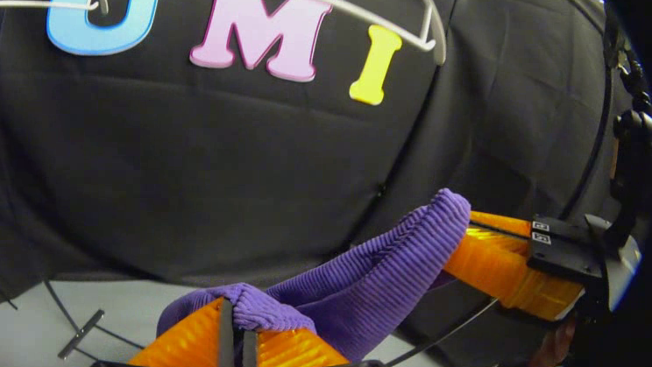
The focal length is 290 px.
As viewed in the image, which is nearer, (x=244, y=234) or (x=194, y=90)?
(x=194, y=90)

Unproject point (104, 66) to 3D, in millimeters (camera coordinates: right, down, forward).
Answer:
(-487, -313, 438)

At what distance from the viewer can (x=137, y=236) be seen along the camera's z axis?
2.493 feet

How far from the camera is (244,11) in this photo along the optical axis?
0.54 m

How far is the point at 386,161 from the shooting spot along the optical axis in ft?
3.76

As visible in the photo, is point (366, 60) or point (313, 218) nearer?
point (366, 60)

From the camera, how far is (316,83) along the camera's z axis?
769 millimetres

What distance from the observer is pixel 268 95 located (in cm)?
71.1

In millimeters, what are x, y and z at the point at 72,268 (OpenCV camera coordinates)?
(-914, 408, 690)

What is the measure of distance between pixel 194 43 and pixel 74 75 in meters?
0.31

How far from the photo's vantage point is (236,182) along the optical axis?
0.83 metres

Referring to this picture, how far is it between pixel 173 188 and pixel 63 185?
0.34 metres

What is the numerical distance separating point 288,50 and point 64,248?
1.05 m

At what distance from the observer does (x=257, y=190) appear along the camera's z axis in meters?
0.89

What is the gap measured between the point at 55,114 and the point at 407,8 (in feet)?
3.47

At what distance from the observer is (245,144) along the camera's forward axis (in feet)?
2.51

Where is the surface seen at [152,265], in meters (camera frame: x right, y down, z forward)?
(-0.632, 0.377, 0.873)

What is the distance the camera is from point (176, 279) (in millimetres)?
987

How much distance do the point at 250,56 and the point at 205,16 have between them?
16.6 cm

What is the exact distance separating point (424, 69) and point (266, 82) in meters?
0.65

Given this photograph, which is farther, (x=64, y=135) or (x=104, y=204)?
(x=104, y=204)
